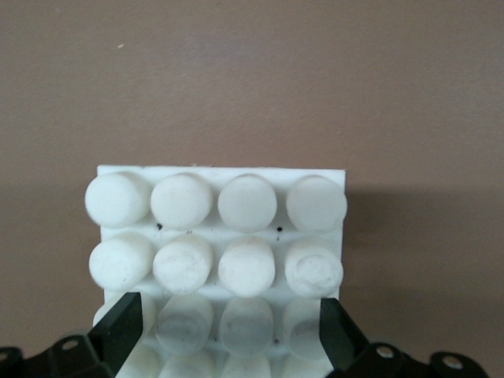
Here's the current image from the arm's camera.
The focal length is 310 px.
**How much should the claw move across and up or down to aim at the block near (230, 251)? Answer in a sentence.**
Shift it 0.0 cm left and 3.5 cm up.

